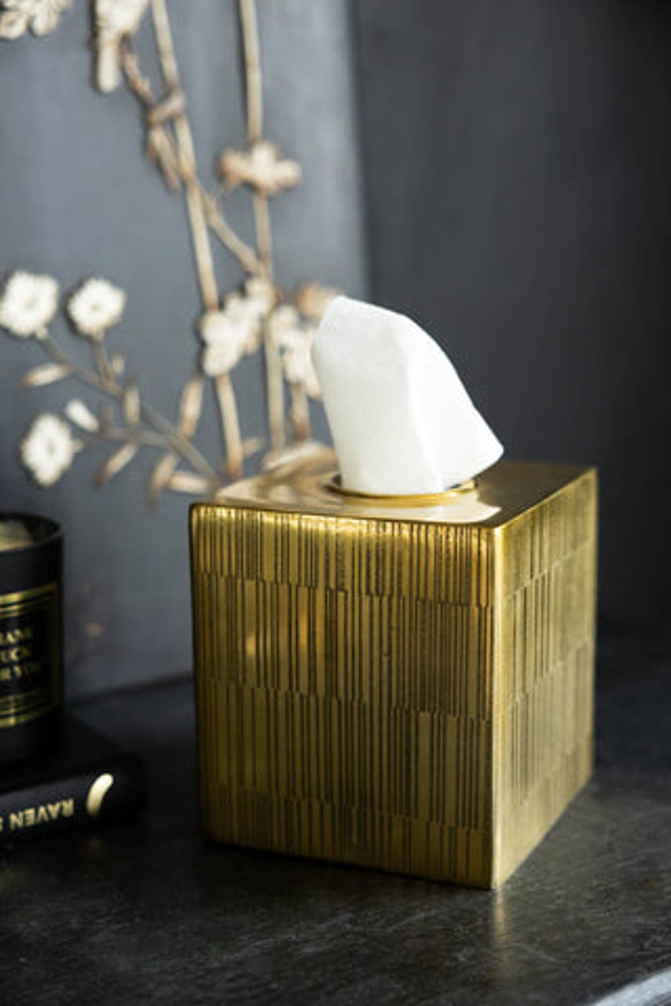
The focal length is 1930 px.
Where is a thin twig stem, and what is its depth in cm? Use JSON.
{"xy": [145, 411], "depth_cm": 94.7}
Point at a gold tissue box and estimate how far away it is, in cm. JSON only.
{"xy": [397, 667], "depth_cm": 74.7}
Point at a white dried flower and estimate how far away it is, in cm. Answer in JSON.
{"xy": [258, 168], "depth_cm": 96.6}
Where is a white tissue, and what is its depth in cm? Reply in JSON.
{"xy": [395, 405], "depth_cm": 75.6}
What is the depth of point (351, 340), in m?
0.761
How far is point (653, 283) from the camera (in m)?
0.993
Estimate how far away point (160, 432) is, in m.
0.953
